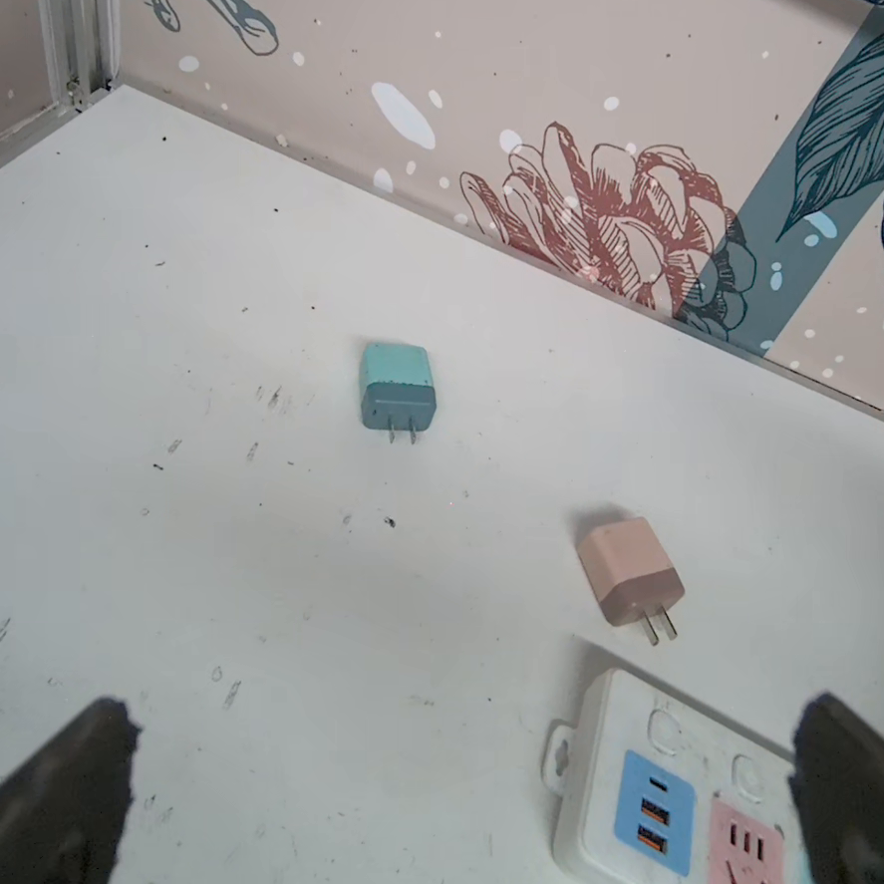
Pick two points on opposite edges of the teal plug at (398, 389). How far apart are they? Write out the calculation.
Physical size: about 4.9 cm
Opposite edges: (398, 344), (398, 429)
Size in the image = 429 - 344 = 85 px
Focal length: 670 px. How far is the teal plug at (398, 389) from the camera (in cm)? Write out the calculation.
Depth = focal length * physical size / size in the image = 670 * 4.9 / 85 = 38.6 cm
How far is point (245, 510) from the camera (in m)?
0.347
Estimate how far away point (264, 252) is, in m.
0.473
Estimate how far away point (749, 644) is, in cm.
38.7
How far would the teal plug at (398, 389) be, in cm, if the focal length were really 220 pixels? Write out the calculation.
Depth = focal length * physical size / size in the image = 220 * 4.9 / 85 = 12.7 cm
